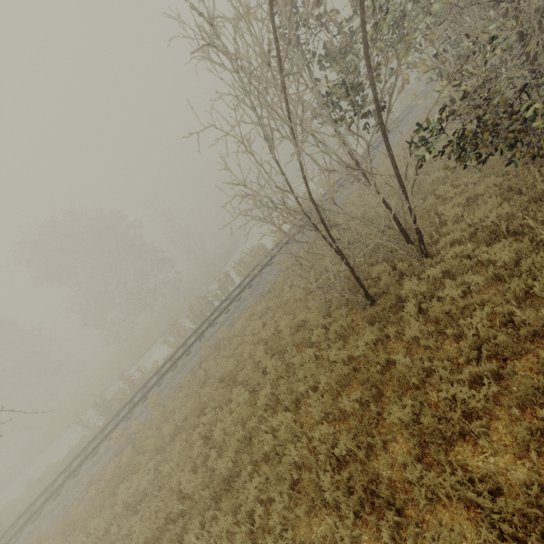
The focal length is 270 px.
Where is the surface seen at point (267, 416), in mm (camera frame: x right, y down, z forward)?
(-127, 3911, 7383)

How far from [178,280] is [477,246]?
34.5 meters

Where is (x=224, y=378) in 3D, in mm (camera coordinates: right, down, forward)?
(-1736, 3925, 10008)

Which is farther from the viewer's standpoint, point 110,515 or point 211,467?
point 110,515

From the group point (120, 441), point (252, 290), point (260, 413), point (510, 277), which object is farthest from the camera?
point (252, 290)

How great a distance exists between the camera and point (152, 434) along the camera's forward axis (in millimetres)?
11281

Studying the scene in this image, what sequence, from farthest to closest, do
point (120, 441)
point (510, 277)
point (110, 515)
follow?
point (120, 441) → point (110, 515) → point (510, 277)

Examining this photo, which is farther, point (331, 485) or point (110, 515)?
point (110, 515)

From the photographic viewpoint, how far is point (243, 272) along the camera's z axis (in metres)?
20.7

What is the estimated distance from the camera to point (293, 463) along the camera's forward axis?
5.55 metres

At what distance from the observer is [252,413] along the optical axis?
316 inches

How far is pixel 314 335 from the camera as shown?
814cm

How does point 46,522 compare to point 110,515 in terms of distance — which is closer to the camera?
point 110,515

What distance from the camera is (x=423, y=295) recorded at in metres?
6.71

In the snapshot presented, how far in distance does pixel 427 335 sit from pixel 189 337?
13742 millimetres

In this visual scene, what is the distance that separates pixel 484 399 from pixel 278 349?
6160 mm

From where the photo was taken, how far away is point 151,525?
6.48m

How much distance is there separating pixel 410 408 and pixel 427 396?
0.49 metres

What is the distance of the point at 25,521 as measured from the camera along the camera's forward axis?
38.9 ft

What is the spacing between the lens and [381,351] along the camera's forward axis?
240 inches

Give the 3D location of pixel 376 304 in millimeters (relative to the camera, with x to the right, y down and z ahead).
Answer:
(3081, 961, 7984)
